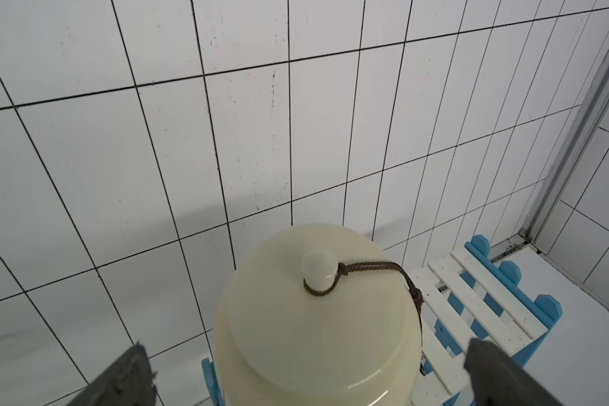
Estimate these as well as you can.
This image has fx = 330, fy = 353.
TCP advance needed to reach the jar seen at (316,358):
0.041 m.
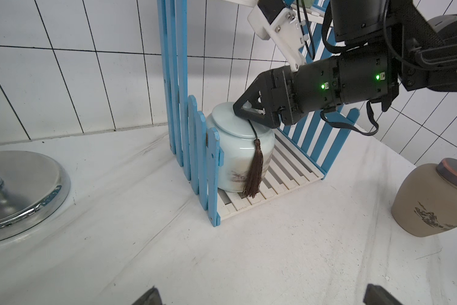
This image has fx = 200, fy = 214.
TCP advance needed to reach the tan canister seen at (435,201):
0.256 m.
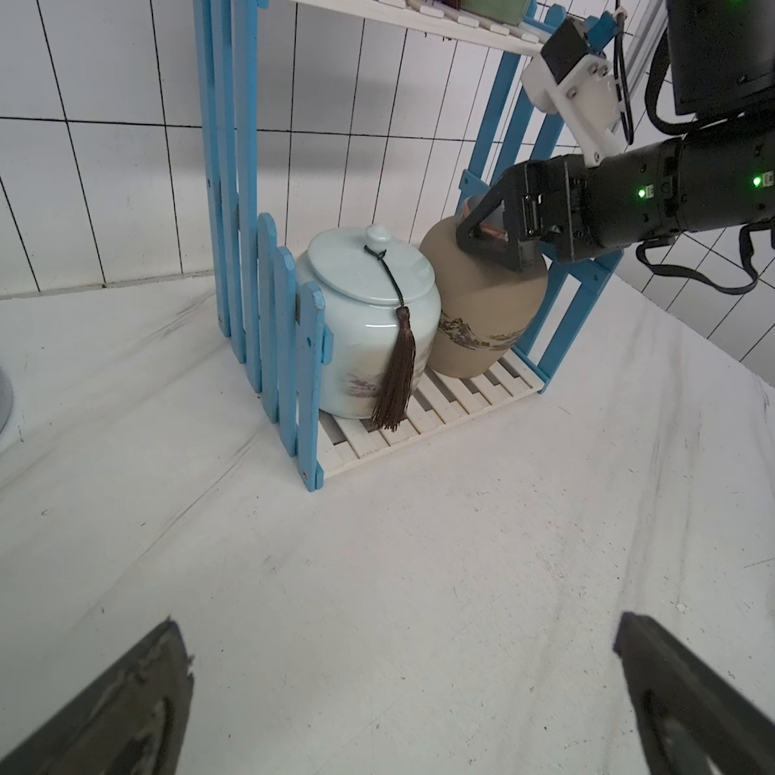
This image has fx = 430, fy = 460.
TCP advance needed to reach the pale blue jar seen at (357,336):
0.221 m.
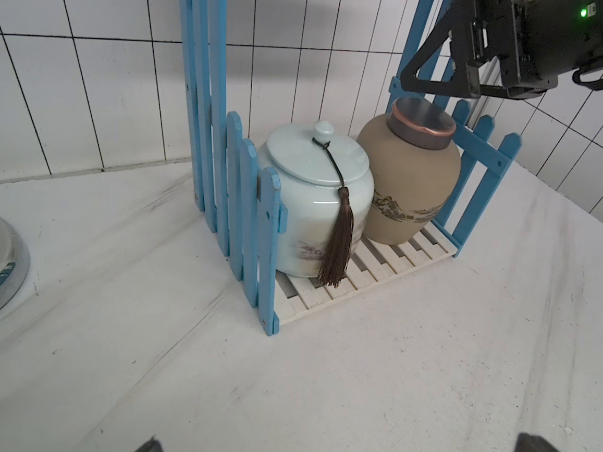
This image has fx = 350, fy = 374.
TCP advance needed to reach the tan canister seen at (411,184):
0.287 m.
